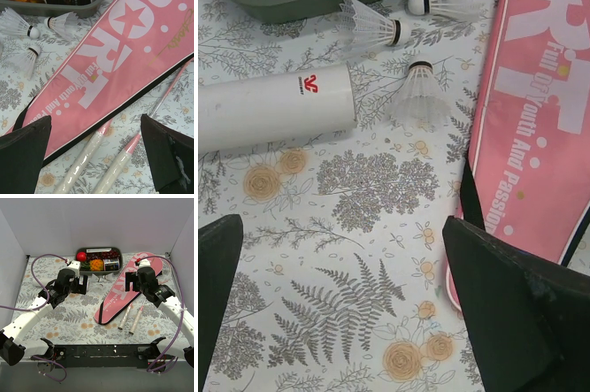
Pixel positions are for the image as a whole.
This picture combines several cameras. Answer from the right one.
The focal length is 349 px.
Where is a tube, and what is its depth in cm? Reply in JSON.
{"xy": [247, 108], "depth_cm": 32.1}
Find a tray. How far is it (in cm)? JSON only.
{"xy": [300, 7], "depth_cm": 36.3}
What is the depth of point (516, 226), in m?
0.359
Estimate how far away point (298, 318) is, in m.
0.359
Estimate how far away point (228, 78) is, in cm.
39.1
